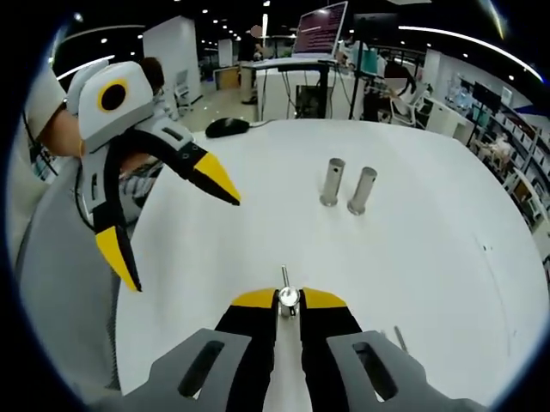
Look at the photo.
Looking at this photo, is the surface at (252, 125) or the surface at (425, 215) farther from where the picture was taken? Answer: the surface at (252, 125)
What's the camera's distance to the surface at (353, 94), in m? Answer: approx. 1.462 metres
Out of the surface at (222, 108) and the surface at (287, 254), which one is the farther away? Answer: the surface at (222, 108)
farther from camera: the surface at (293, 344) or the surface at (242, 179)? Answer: the surface at (242, 179)
